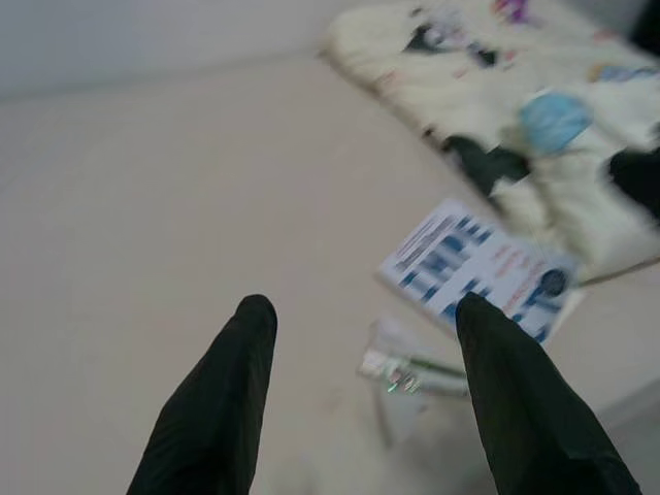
Input: What is the distance between the camera and the spot at (x=228, y=67)? Use m. Format: JSON
Output: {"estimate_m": 0.844}
Input: Guess how far the spot at (x=430, y=254) is from the lens. Use m. Format: JSON
Output: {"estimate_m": 0.489}
Input: Could you tell me how far apart the spot at (x=228, y=67) and the spot at (x=430, y=254) really are? Use m. Format: JSON
Output: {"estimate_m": 0.606}
Input: At what distance from the camera does the spot at (x=193, y=14) appear? Use m. Format: JSON
Output: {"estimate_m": 0.777}
Input: Along the viewing direction, how far away is the spot at (x=129, y=72)? Use m. Format: JSON
Output: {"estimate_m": 0.806}
Input: Along the camera's depth axis, how much farther is the spot at (x=303, y=44) than the spot at (x=469, y=270)? Use m. Format: JSON
Output: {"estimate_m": 0.408}
Input: From the camera, how far is the spot at (x=64, y=102)? Use m. Format: JSON
Output: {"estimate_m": 0.784}
